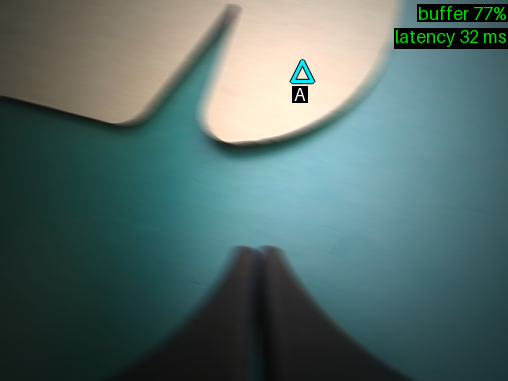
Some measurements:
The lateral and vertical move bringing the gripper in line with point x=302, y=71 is three centimetres to the right and five centimetres up.
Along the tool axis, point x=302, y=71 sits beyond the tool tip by fourteen centimetres.
